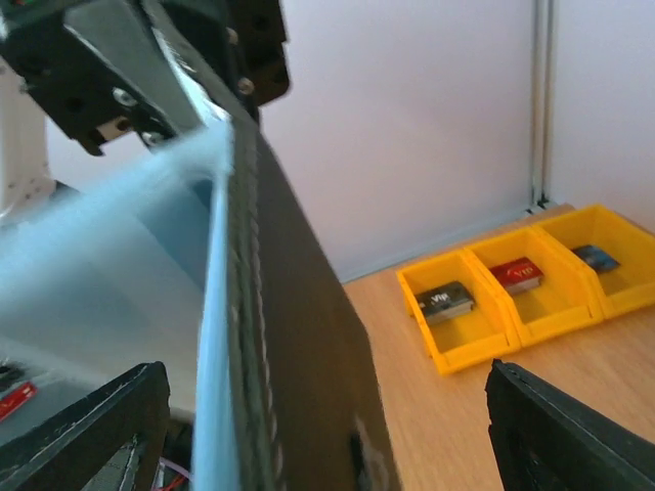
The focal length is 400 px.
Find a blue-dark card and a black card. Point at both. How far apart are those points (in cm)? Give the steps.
Blue-dark card: at (596, 257), depth: about 66.5 cm
Black card: at (445, 299), depth: about 66.0 cm
Gap across the image: about 26.3 cm
Depth gap = 66.5 - 66.0 = 0.5 cm
Total distance = sqrt(gap across the image^2 + depth gap^2) = sqrt(26.3^2 + 0.5^2) = 26.3 cm
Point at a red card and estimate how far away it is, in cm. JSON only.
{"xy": [517, 272], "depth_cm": 66.5}
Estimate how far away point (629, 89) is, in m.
0.577
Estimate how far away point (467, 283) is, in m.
0.660
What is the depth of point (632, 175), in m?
0.628
